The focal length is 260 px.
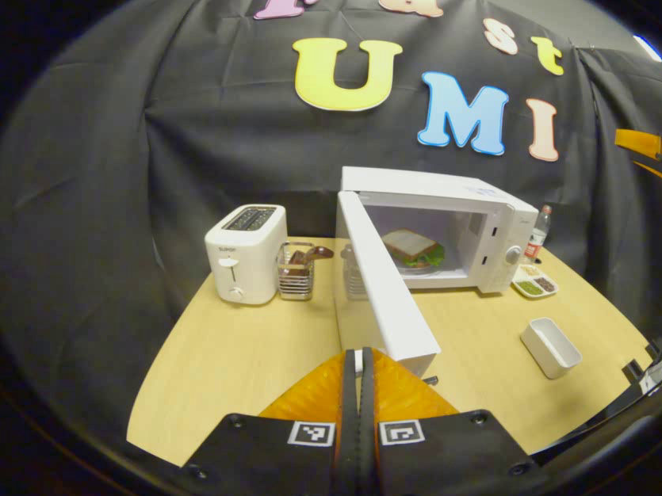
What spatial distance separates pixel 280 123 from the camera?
0.658 m

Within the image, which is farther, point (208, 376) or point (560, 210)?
point (560, 210)

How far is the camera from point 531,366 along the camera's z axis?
328mm

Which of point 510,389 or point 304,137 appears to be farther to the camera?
point 304,137

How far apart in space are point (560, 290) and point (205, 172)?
1.205 meters

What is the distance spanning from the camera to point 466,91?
24.80 inches

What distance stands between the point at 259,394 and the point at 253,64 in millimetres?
942

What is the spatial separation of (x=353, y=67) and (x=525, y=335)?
37.56 inches

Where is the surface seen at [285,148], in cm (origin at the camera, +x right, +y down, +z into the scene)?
(-14.3, -33.4, 69.5)

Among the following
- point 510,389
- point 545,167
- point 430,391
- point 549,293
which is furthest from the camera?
point 545,167

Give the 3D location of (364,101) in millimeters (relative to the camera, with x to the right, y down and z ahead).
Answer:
(91, -508, 648)

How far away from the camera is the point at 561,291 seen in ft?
1.741

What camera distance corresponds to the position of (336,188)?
762 millimetres

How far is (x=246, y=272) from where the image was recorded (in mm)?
478

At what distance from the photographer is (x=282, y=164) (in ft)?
2.348

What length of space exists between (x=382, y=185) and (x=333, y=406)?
1.555 ft

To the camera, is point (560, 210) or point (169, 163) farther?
point (560, 210)

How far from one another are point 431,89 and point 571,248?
1062 mm

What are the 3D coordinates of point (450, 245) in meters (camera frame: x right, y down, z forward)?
(0.333, -0.007, 0.652)

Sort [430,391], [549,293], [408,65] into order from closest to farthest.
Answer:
[430,391] < [549,293] < [408,65]

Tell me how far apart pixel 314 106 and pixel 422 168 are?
0.417 metres

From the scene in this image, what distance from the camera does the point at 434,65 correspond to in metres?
0.595

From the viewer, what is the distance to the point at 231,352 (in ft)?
1.304
